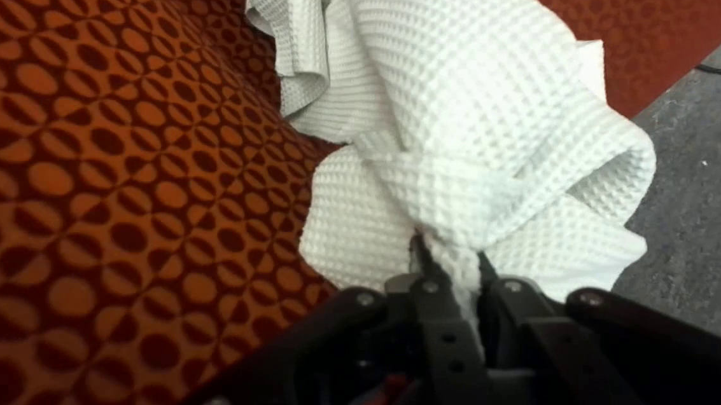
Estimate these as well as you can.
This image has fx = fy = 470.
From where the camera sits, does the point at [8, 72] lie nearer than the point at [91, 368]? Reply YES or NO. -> NO.
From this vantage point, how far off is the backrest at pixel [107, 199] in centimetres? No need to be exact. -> Relative to the camera, the backrest at pixel [107, 199] sits at a depth of 16 centimetres.
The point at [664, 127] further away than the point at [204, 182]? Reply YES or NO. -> YES.
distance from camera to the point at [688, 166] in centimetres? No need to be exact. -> The distance between the lens and the point at [688, 166] is 95 centimetres.
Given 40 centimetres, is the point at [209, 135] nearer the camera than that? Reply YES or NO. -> YES.
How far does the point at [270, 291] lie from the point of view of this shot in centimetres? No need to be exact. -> From where the picture was taken, the point at [270, 291] is about 20 centimetres away.
